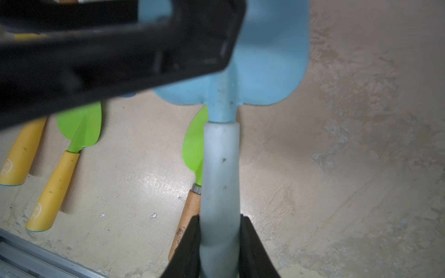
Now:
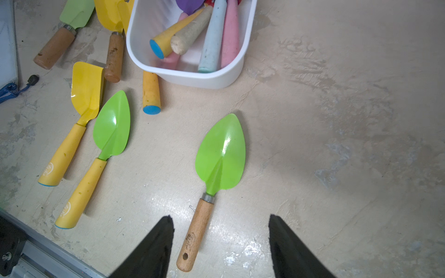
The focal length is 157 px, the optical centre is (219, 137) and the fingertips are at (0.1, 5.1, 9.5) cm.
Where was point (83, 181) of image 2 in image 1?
[53, 178]
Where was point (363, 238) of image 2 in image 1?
[355, 219]
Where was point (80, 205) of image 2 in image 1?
[53, 205]
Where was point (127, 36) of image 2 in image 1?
out of view
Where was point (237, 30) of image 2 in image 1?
out of view
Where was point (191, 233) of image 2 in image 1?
[181, 228]
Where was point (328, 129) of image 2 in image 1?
[327, 109]
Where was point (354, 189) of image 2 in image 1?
[350, 172]
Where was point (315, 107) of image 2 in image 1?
[314, 84]
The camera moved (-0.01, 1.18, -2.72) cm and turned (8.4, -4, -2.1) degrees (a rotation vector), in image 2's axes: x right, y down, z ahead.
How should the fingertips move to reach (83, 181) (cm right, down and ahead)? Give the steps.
In image 1: (53, 178)
Lens distortion: small
With the camera's turn undone = (53, 178) rotated by (-8.4, 4, 2.1) degrees = (66, 194)
Parallax in x = 66 - 83 = -17 px
Pixels from centre = 66 - 219 = -153 px
Depth = (focal length * move right - pixels from centre * move ahead) / parallax = (157 * (-0.01) - (-153) * (-2.72)) / (-17) = (-1.57 - 416.16) / (-17) = -417.73 / (-17) = 24.6 cm
Right of the camera: about -21.4 cm
Down from the camera: about 6.4 cm
From the fingertips = (right, down, depth) - fingertips = (-21.4, 6.4, 24.6) - (0.1, 5.1, 9.5) = (-21.5, 1.3, 15.1) cm
Is that point where the fingertips would close? no
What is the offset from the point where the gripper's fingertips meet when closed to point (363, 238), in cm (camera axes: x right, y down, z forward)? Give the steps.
In image 1: (355, 219)
Lens distortion: small
With the camera's turn undone = (355, 219) rotated by (-8.4, 4, 2.1) degrees = (387, 265)
Parallax in y = 265 - 238 = 27 px
Pixels from centre = 265 - 137 = 128 px
Depth = (focal length * move down - pixels from centre * move ahead) / parallax = (157 * 1.18 - 128 * (-2.72)) / 27 = (185.26 - (-348.16)) / 27 = 533.42 / 27 = 19.8 cm
Right of the camera: about 18.2 cm
Down from the camera: about 12.0 cm
From the fingertips = (right, down, depth) - fingertips = (18.2, 12.0, 19.8) - (0.1, 5.1, 9.5) = (18.1, 6.9, 10.3) cm
Is that point where the fingertips would close? no
